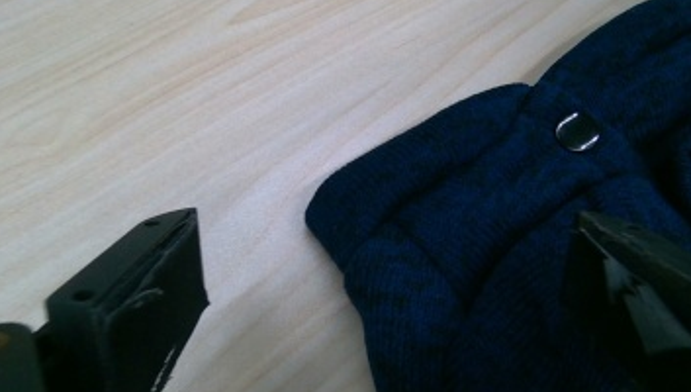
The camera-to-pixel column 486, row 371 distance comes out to 10.4 centimetres.
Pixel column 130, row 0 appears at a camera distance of 16.6 centimetres.
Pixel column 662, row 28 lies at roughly 14.4 centimetres from the camera.
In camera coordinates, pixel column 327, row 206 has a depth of 13.1 centimetres.
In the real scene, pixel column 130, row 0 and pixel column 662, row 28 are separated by 19.3 centimetres, point to point.
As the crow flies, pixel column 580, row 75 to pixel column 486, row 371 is 9.9 centimetres.
